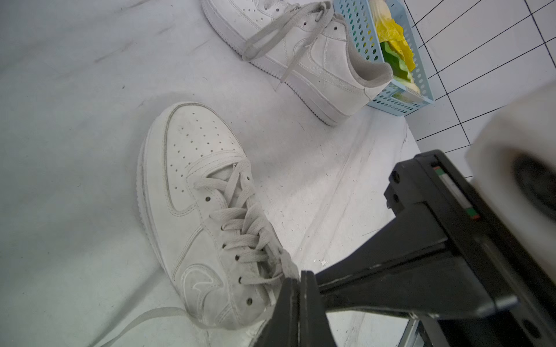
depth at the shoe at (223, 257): 13.4 centimeters
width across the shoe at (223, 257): 9.6 centimeters
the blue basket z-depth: 41.7 centimeters
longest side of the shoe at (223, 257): 17.0 centimeters
